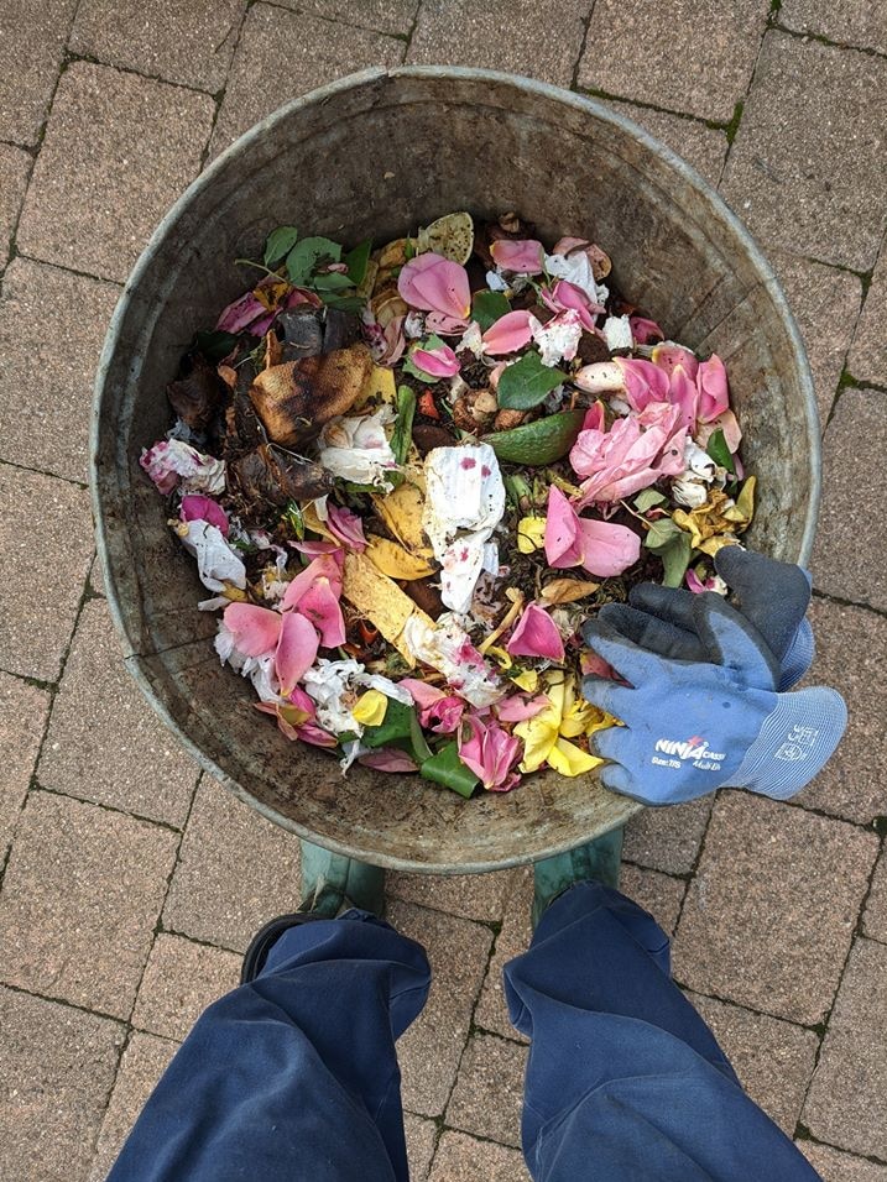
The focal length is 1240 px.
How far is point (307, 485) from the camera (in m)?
0.993
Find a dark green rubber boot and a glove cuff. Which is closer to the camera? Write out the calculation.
Dark green rubber boot: at (577, 869), depth ≈ 119.9 cm
Glove cuff: at (793, 743), depth ≈ 93.9 cm
Depths: 93.9 < 119.9
Answer: glove cuff
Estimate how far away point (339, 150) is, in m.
0.984
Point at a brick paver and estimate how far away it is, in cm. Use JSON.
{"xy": [773, 906], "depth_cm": 126.6}
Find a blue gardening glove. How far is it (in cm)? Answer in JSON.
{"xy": [709, 714], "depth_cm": 91.4}
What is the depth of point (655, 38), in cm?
122.3
